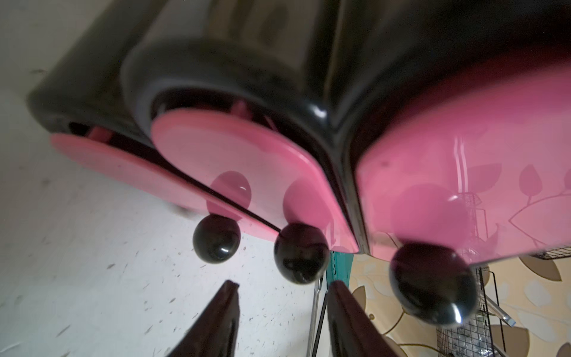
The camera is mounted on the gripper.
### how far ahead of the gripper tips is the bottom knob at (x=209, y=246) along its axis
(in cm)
2.9 cm

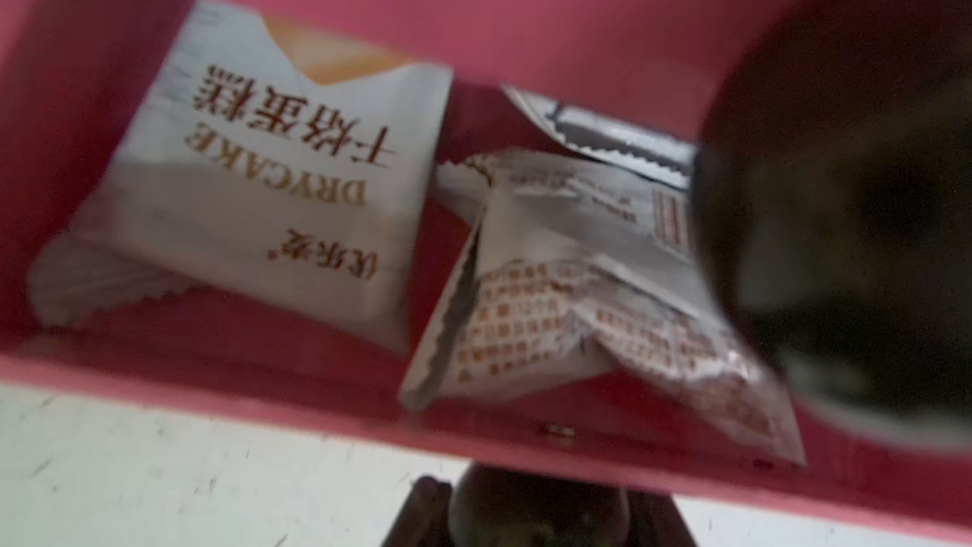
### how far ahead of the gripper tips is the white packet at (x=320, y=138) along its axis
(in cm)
3.0 cm

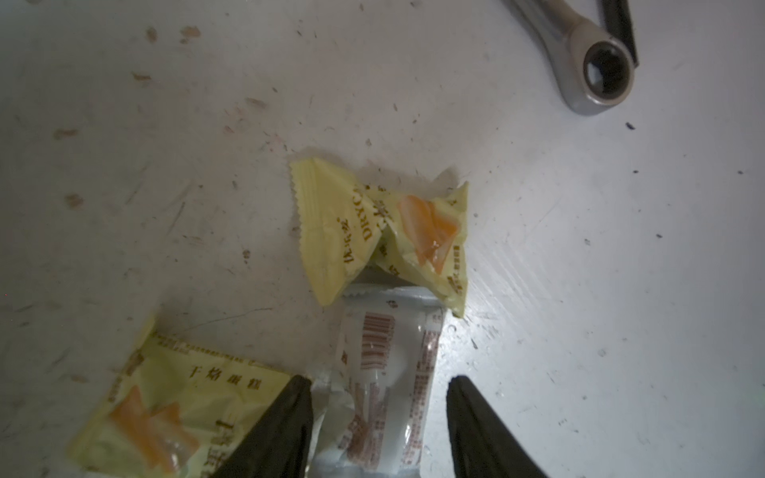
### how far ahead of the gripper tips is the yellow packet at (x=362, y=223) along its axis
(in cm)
1.9 cm

